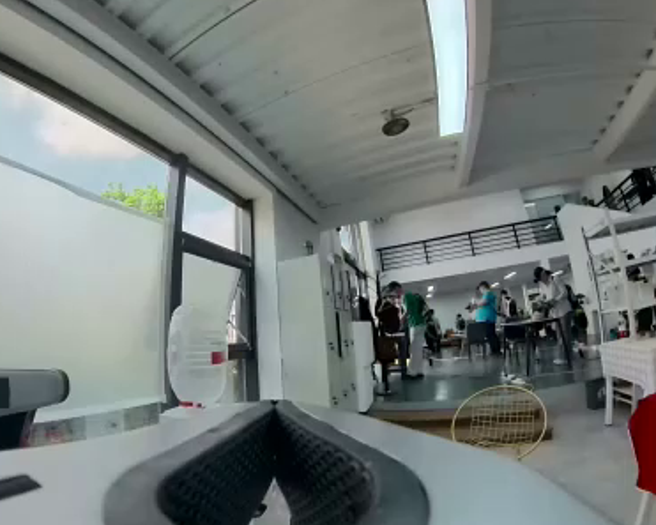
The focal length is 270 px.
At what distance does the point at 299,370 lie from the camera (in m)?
2.084

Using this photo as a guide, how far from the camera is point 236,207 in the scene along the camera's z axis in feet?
8.311

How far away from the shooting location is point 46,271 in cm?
88.8

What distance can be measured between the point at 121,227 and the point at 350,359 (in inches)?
89.98

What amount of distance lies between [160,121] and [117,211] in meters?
0.670

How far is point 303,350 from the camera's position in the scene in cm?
211.3

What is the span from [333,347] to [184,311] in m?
1.441

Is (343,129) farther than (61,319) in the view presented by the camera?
Yes

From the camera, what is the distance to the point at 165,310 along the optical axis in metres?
1.521

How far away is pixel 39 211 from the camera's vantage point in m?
0.874

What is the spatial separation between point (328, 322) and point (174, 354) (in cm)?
137.0

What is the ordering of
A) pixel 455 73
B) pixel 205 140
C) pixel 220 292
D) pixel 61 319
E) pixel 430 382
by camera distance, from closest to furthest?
pixel 61 319
pixel 455 73
pixel 205 140
pixel 220 292
pixel 430 382

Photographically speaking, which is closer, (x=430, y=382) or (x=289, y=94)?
(x=289, y=94)

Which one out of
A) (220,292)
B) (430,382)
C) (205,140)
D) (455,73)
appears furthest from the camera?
(430,382)

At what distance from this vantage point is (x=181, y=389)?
0.949m

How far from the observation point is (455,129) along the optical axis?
6.060ft

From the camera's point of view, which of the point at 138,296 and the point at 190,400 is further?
the point at 138,296

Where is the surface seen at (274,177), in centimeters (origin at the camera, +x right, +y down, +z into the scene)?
(-49.9, -83.2, 250.9)

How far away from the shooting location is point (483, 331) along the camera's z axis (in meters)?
5.017

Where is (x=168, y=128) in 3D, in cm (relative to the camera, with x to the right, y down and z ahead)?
(-104.7, -94.0, 151.7)

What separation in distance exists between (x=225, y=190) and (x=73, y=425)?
2172 millimetres

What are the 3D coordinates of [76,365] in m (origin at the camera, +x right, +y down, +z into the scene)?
(-1.275, 0.532, 0.956)

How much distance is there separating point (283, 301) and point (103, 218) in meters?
1.523
